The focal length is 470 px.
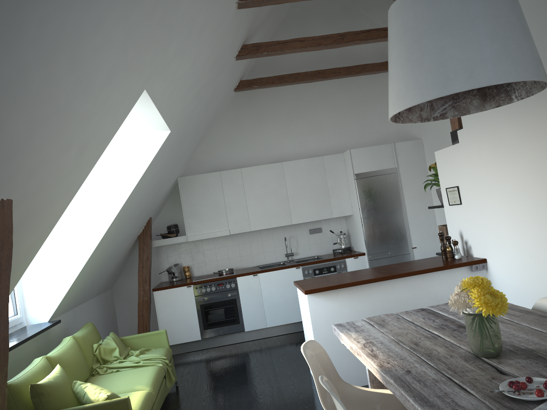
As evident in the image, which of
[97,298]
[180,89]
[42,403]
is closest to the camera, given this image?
[42,403]

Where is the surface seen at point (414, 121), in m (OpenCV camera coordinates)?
(0.75, -0.44, 2.51)

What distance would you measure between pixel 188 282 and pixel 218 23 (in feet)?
11.8

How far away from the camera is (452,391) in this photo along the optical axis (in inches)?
73.7

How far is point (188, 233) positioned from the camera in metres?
6.61

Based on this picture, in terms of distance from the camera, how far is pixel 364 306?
13.8ft

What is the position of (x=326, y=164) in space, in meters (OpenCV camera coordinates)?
(0.77, -0.58, 6.84)

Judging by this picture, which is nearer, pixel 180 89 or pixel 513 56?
pixel 513 56

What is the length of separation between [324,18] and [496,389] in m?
6.72

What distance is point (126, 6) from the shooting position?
229 centimetres

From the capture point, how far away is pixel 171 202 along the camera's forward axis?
7067 mm

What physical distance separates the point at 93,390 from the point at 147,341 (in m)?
1.85

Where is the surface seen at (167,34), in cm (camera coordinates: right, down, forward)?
(-68, -109, 304)

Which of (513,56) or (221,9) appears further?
(221,9)

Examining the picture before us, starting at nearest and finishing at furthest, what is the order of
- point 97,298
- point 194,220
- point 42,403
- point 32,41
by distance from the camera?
point 32,41 < point 42,403 < point 97,298 < point 194,220

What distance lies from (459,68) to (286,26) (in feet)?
19.4

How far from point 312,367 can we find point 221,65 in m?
3.49

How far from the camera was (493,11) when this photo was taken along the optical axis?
75.5 inches

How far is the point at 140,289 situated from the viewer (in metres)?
6.37

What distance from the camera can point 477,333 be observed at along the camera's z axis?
216cm

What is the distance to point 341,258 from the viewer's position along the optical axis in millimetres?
6506

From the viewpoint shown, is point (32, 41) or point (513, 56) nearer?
point (32, 41)

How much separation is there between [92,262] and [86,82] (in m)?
2.84
